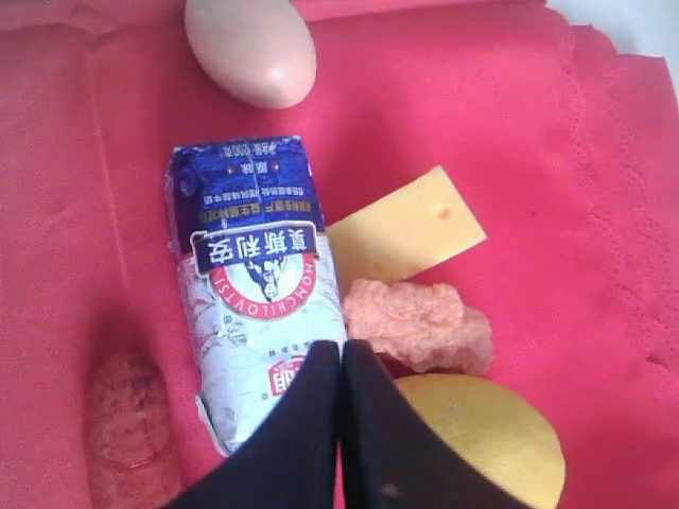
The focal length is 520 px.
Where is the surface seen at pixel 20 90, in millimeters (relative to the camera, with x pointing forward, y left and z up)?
(191, 115, 52)

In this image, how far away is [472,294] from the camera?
233 mm

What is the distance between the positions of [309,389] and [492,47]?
21.6cm

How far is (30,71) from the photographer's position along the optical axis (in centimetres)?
19.3

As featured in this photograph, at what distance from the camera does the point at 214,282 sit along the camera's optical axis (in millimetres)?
164

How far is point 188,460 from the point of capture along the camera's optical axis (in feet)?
0.61

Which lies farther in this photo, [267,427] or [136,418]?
[136,418]

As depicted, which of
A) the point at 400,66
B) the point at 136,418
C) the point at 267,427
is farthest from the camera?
the point at 400,66

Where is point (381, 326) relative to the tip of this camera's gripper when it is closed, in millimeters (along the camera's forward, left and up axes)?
(64, -16, -1)

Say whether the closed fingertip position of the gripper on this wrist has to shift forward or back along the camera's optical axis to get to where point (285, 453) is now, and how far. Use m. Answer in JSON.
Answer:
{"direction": "back", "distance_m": 0.047}

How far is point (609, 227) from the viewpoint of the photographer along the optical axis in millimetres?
258

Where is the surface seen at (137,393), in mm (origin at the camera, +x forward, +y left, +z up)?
(167, 63, -51)

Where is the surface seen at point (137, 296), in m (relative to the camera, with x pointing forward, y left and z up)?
(0.192, 0.073, -0.023)

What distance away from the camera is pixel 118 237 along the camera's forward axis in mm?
194

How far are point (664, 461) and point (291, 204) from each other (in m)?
0.21

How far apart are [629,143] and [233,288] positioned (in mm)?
216

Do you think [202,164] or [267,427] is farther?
[202,164]

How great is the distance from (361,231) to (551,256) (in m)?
0.11

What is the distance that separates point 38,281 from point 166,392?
60 mm

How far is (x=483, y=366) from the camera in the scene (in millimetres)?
208

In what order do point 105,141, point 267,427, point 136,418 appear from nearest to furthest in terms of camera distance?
point 267,427 → point 136,418 → point 105,141

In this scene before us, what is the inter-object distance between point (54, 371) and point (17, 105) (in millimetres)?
96

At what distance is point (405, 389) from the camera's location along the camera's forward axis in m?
0.18

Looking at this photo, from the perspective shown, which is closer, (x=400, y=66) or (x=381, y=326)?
(x=381, y=326)

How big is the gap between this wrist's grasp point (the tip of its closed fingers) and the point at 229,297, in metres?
0.06

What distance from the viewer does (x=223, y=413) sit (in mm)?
157

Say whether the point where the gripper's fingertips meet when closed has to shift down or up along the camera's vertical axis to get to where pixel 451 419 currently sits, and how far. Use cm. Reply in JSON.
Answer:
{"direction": "down", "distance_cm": 2.9}
